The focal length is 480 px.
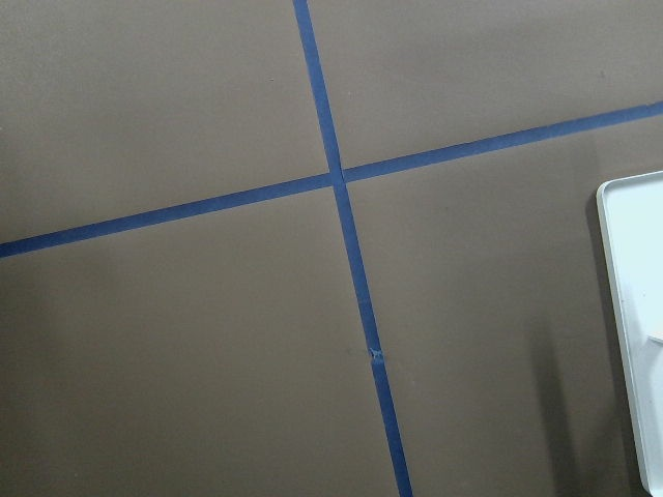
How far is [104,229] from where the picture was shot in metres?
0.35

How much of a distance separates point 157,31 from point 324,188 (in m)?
0.17

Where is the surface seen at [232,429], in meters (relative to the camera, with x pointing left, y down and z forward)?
(0.074, 0.133, 0.359)

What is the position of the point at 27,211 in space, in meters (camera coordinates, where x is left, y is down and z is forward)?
(0.223, -0.029, 0.351)

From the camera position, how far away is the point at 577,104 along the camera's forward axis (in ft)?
1.16

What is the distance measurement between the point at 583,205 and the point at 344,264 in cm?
18.2

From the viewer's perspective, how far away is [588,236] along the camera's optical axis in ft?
1.17

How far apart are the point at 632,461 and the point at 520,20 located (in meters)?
0.34

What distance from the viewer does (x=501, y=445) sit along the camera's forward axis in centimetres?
36.1

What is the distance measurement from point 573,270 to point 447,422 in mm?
147

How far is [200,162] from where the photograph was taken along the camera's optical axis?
1.152 feet

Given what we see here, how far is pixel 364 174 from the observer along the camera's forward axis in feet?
1.16

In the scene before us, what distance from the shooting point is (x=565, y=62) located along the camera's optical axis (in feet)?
1.15

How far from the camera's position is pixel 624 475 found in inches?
14.29

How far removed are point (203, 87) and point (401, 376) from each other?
0.26 meters

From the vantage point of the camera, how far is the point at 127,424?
35.8 centimetres

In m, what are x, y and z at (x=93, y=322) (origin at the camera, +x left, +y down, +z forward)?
(0.175, 0.053, 0.355)
